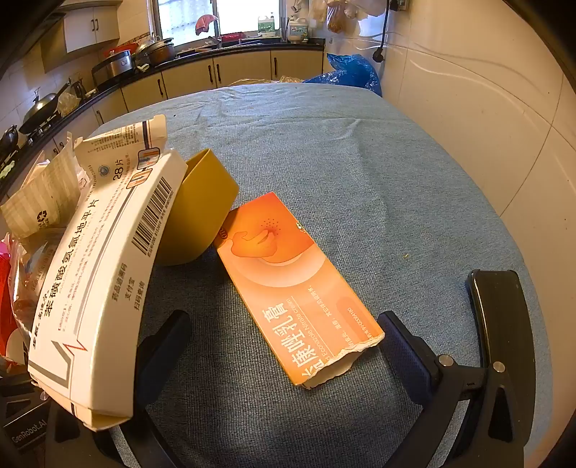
The white medicine box at column 104, row 270 is how far from the camera, in cm? 5.4 cm.
The blue-grey tablecloth at column 360, row 162 is how far from the camera, in cm? 20.0 cm.
The blue plastic bag at column 349, row 72 is how far from the camera, in cm? 55.0 cm.
The spot at pixel column 396, row 288 is how far from the camera, in cm? 12.3 cm.
The orange box at column 292, row 284 is how far from the camera, in cm? 10.1 cm.
